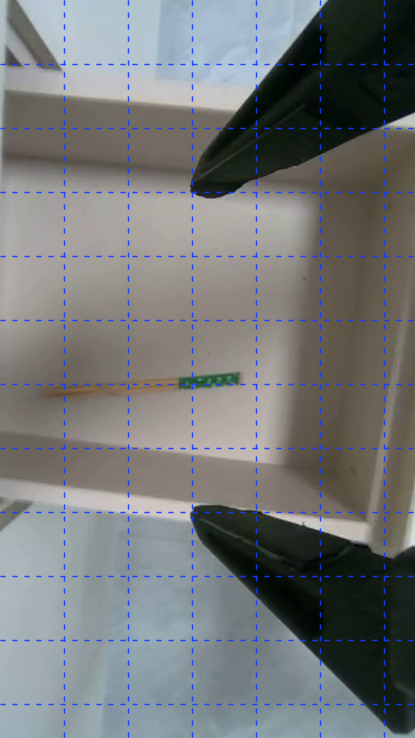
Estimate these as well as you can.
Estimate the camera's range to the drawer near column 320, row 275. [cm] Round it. 45 centimeters
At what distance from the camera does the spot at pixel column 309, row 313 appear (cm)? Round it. 46 centimeters
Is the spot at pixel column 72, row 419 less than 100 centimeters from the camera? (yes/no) yes
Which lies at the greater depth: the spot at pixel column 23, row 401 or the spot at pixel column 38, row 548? the spot at pixel column 23, row 401
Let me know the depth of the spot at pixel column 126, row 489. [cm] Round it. 39 centimeters
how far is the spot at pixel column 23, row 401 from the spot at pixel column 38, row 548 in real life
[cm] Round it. 16 centimeters
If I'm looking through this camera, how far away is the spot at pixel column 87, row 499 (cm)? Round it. 37 centimeters
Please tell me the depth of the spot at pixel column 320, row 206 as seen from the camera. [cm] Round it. 44 centimeters
